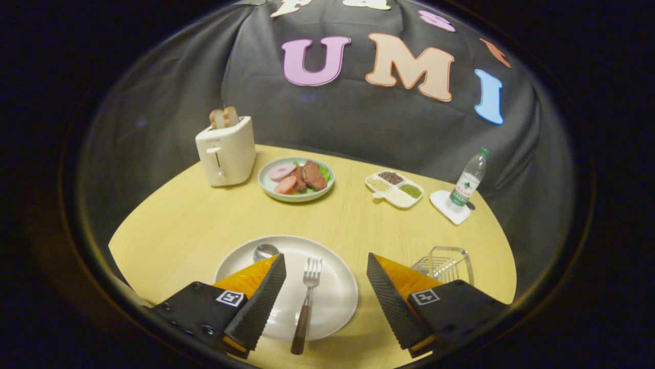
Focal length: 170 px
Between the fork near [306, 302] and the spoon near [265, 251], the object deeper in the scene is the spoon.
The estimated distance from the plate near [335, 302] to the spoon near [265, 251] is one hundred forty-seven millimetres.
From the lens, the plate near [335, 302] is about one hundred ninety-five millimetres away.
As far as I can tell, the spot at [349, 224] is three hundred fifty-two millimetres from the camera.
The camera sees the spot at [285, 193] at a depth of three hundred ninety-one millimetres.
In the comparison between the spot at [257, 216] and the spot at [310, 110], the closer to the camera is the spot at [257, 216].
The distance of the spot at [257, 216] from the spot at [310, 110] is about five hundred five millimetres.
